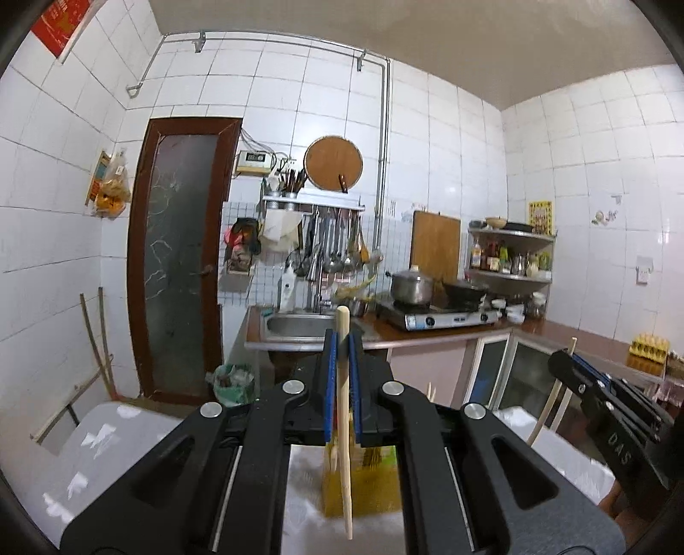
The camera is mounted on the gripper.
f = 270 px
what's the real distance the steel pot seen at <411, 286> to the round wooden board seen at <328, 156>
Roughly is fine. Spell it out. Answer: Three feet.
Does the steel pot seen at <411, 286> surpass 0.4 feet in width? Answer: Yes.
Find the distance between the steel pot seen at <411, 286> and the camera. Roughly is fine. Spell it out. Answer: Four feet.
